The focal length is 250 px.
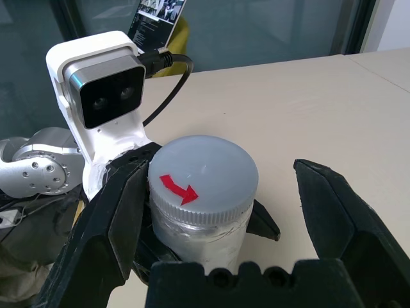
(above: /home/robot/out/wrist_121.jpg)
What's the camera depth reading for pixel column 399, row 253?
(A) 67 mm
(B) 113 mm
A
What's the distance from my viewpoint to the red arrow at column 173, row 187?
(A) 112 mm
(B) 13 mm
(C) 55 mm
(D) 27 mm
A
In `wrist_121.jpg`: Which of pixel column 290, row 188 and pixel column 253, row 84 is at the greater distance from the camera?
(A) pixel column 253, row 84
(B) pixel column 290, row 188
A
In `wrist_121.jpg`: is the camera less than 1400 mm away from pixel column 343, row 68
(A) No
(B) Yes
B
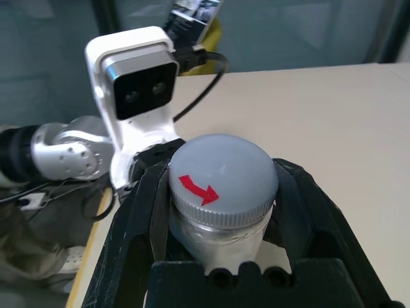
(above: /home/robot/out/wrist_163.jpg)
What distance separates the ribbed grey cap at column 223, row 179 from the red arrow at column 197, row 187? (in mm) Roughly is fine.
12 mm
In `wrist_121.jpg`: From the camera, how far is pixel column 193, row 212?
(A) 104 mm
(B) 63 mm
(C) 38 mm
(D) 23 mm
A
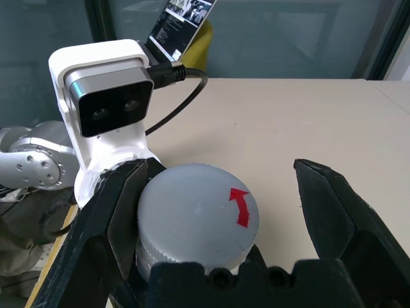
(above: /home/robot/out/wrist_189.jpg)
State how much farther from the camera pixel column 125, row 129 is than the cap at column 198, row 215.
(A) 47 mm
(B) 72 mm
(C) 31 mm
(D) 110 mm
B
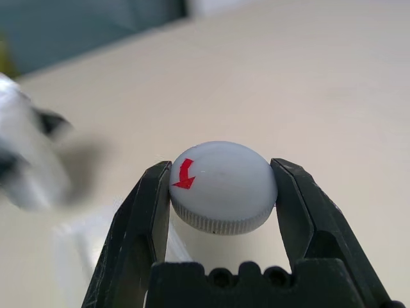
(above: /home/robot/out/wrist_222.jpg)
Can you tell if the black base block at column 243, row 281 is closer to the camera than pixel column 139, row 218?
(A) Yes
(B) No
A
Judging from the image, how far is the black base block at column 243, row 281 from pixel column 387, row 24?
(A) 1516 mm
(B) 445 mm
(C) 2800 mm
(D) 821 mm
D
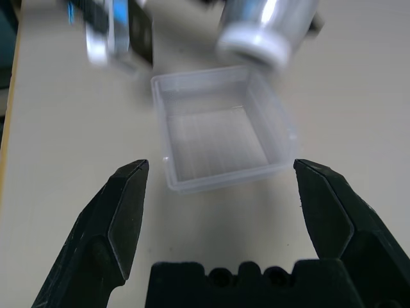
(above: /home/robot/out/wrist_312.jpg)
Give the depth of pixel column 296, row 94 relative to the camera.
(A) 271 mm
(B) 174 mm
A
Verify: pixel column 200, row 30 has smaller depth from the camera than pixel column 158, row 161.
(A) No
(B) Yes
A
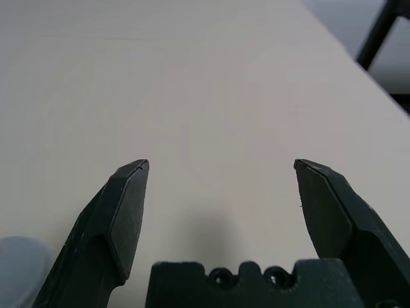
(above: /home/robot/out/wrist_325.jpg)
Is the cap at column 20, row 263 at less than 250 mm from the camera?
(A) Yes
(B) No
A
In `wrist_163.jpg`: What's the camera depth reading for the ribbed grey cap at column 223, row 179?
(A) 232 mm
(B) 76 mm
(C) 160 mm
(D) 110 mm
D
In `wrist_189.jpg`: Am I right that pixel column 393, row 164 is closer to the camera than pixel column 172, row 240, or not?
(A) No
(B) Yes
A
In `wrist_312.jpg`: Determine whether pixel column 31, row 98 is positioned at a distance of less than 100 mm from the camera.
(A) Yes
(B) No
B
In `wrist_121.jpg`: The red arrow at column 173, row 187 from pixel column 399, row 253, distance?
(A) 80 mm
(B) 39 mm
A
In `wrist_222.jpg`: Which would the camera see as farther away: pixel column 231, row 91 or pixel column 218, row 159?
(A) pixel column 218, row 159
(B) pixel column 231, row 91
B
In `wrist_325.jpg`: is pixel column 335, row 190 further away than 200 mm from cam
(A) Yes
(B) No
B
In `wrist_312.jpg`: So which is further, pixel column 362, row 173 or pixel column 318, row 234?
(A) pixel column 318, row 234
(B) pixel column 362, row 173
B
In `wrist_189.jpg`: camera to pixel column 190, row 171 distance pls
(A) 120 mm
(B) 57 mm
A
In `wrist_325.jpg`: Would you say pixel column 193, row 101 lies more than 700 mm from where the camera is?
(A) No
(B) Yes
A
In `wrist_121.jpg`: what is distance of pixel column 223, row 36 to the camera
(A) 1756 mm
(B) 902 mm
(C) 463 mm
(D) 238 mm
B
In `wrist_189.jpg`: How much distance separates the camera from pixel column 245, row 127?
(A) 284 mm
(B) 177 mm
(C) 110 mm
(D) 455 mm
D
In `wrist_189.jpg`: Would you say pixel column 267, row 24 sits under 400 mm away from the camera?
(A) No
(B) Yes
A
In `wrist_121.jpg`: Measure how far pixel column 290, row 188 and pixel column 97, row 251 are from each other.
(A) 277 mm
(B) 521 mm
A
